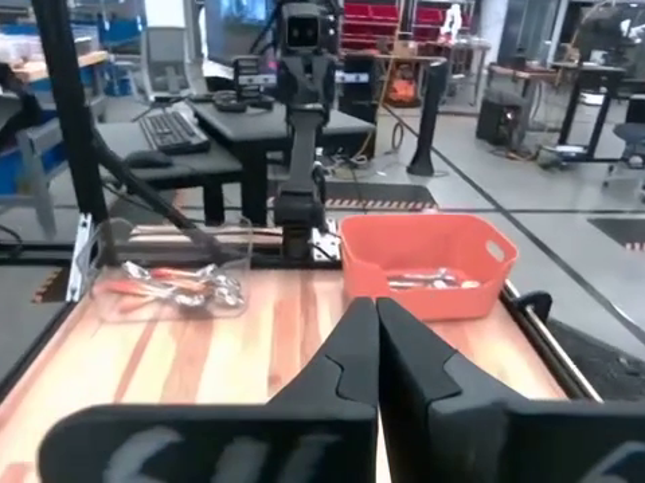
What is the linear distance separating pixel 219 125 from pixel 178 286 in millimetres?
761

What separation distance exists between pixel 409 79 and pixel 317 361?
5.766 meters

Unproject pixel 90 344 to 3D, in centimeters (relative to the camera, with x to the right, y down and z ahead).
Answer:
(-33.7, 15.0, 63.4)

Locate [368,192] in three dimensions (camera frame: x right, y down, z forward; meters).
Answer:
(0.397, -0.418, 3.731)

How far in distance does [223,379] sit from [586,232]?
11.335 feet

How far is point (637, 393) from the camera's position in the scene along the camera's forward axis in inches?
37.64

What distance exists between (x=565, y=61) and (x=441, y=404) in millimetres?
5766

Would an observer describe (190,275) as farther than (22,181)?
No

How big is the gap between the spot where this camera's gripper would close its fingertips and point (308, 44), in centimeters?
54.3

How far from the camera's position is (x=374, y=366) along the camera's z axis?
7.4cm

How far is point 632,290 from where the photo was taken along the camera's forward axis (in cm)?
257.7

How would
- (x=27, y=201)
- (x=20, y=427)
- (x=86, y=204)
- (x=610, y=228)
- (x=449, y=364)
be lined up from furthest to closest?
(x=610, y=228)
(x=27, y=201)
(x=86, y=204)
(x=20, y=427)
(x=449, y=364)

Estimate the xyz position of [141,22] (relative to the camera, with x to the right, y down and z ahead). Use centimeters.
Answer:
(-178.7, -217.2, 432.5)

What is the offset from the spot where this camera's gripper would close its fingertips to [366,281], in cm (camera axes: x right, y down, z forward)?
(5.3, 4.1, 54.8)

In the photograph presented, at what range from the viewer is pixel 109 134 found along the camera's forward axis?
137.8 cm

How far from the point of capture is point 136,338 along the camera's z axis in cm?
64.8

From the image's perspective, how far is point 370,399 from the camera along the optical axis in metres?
0.064

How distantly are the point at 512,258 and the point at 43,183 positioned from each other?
2.356m

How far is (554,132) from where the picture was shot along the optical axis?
496.7cm

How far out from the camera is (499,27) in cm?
511.7

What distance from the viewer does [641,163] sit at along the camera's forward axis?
4532 millimetres

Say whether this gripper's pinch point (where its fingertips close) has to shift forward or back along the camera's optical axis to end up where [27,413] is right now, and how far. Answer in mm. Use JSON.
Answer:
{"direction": "forward", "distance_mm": 411}

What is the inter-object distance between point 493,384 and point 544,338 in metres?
0.709

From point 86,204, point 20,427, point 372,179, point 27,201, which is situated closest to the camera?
point 20,427

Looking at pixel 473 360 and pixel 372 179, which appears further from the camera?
pixel 372 179

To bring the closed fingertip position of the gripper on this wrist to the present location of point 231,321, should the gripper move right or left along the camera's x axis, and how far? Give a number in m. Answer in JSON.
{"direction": "left", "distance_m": 0.157}

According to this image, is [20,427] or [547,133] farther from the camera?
[547,133]
